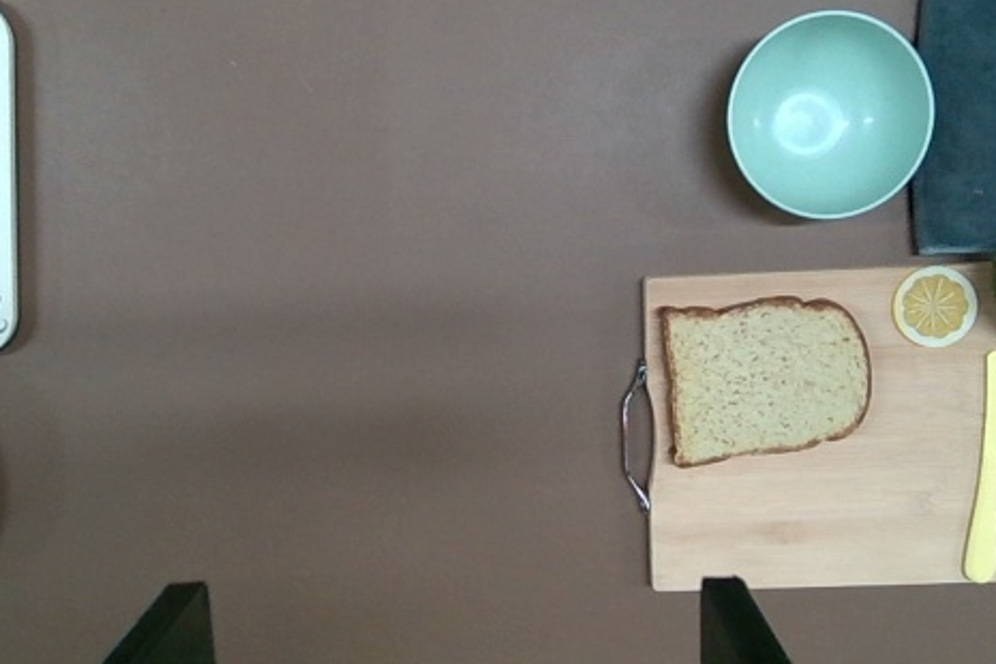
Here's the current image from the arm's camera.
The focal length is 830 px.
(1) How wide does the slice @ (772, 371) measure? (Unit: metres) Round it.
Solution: 0.14
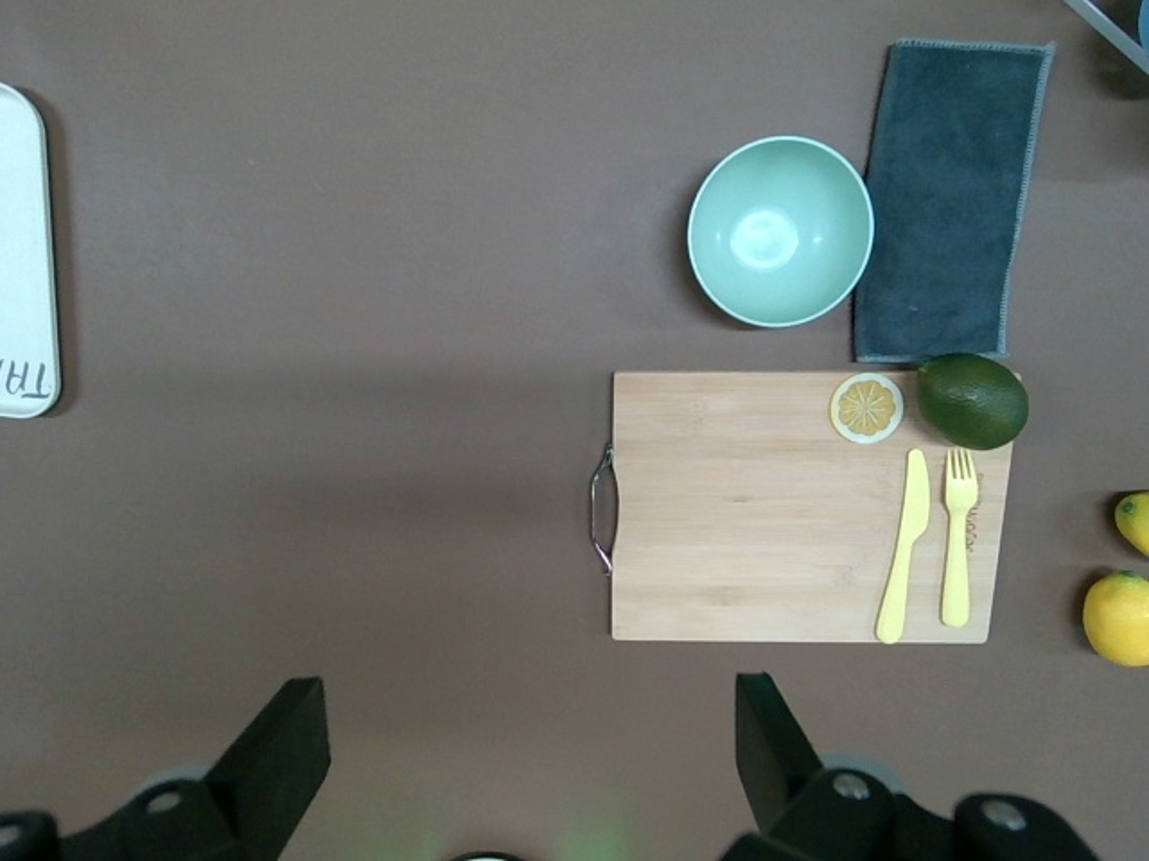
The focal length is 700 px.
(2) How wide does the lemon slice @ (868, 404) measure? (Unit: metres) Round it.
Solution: 0.06
